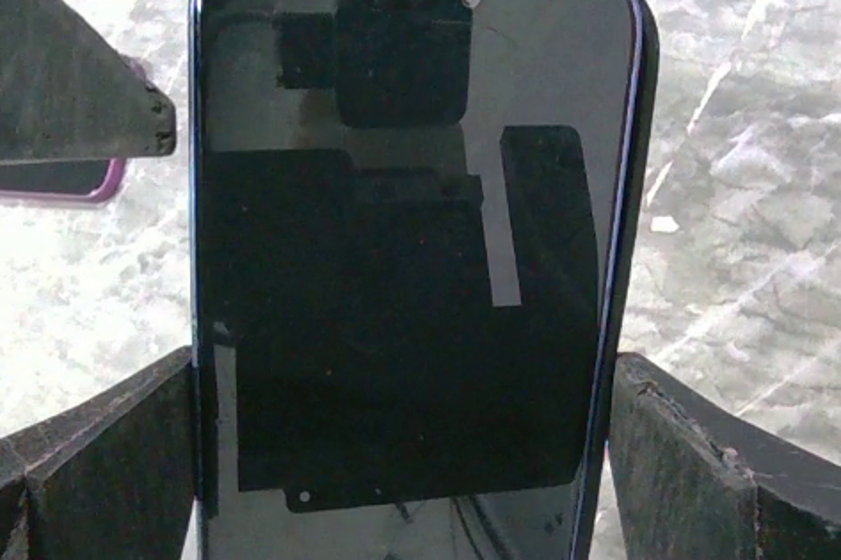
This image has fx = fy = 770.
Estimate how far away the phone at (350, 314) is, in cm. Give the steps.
Real size ~ 7.2 cm
Edges: (194, 314), (623, 314)
Apparent size = 623 - 194 = 429 px
Distance = focal length * real size / apparent size = 770 * 7.2 / 429 = 12.9 cm
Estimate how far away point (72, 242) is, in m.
0.349
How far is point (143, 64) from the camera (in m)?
0.362
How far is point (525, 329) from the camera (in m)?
0.131
